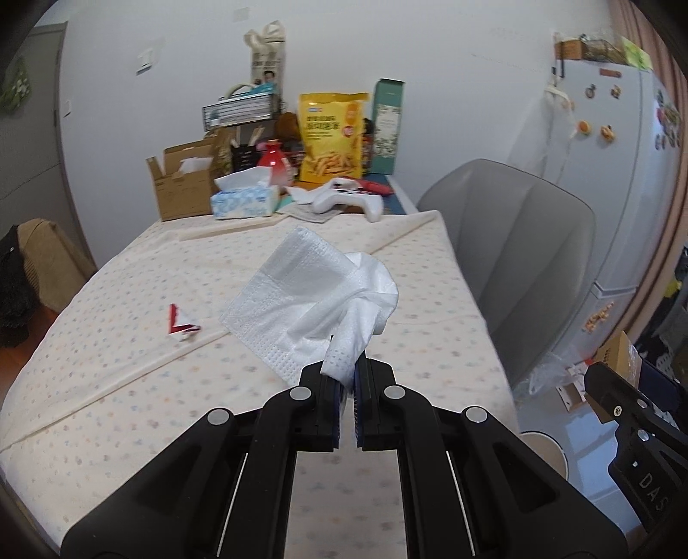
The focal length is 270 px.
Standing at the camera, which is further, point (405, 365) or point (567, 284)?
point (567, 284)

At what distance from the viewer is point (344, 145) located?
0.715m

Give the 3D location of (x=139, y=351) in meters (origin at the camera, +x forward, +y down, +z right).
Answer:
(0.244, 0.094, -0.252)

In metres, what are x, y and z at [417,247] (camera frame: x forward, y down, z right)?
(0.466, -0.051, 0.134)

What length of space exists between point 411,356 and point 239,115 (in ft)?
2.844

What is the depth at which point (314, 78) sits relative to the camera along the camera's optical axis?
2.489 feet

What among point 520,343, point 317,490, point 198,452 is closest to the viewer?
point 198,452

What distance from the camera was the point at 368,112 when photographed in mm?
819

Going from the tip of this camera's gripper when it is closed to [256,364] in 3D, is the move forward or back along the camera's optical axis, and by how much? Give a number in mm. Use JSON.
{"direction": "forward", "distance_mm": 125}

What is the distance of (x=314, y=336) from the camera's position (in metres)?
0.119

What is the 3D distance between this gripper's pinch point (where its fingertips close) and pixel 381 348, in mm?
162

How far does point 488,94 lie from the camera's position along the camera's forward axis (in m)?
0.750

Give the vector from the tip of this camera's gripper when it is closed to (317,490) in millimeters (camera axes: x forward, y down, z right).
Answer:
(25, 134, -21)

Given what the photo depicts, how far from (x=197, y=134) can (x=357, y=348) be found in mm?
1131

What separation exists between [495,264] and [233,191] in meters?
0.631

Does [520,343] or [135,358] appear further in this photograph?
[520,343]

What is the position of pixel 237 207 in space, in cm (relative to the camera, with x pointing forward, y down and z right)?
(52.0, -14.5, -22.7)

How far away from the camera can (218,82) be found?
73.3 cm

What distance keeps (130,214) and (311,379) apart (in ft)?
4.941

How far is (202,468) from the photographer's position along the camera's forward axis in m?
0.043

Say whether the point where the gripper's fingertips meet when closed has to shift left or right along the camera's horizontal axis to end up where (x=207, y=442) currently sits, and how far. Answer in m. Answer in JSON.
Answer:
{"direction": "left", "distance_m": 0.035}

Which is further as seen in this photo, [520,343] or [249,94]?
[249,94]

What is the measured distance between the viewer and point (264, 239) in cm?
46.8

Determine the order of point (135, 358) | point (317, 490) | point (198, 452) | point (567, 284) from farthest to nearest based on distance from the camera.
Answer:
point (567, 284) → point (135, 358) → point (317, 490) → point (198, 452)

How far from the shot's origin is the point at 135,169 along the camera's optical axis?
90.2cm

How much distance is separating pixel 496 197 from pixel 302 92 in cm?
74.3

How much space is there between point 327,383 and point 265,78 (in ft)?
3.187
